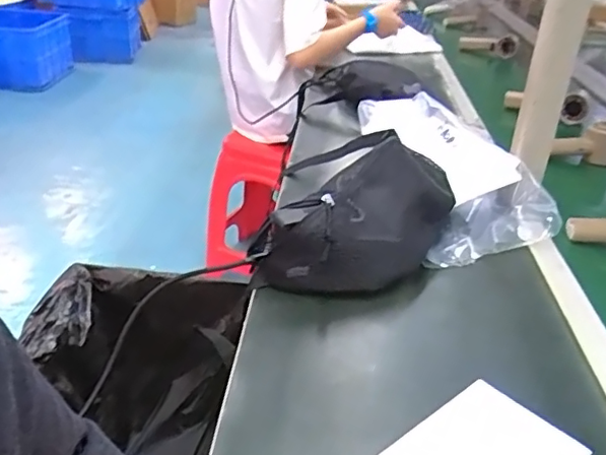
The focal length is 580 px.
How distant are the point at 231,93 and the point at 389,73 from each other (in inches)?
25.37

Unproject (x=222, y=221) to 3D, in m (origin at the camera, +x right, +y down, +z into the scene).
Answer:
(-0.236, -0.016, 1.747)

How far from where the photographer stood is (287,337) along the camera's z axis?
531 mm

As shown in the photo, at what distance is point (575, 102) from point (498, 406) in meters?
0.794

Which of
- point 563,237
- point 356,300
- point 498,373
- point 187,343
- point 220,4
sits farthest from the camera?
point 220,4

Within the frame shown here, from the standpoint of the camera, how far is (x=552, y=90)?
638 mm

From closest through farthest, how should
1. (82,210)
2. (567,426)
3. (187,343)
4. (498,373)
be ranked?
(567,426) < (498,373) < (187,343) < (82,210)

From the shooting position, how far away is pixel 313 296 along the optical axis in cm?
58.5

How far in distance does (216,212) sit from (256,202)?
0.245m

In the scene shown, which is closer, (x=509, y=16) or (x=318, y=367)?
(x=318, y=367)

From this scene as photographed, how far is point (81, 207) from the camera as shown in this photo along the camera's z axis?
7.344 ft

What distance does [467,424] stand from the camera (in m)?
0.462

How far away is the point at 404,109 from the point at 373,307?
1.342ft

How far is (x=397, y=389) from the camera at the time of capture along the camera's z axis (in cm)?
47.7

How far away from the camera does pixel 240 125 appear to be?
65.87 inches

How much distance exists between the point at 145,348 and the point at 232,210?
3.672ft

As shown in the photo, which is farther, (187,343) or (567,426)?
(187,343)

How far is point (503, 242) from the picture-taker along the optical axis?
66.4 centimetres

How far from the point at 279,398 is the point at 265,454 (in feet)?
0.184

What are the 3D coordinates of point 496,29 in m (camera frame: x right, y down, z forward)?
(0.653, -0.663, 1.948)

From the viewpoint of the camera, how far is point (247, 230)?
196.1cm

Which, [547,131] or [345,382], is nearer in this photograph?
[345,382]

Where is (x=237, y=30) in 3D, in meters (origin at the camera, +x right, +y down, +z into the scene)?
(-0.170, -0.511, 1.548)
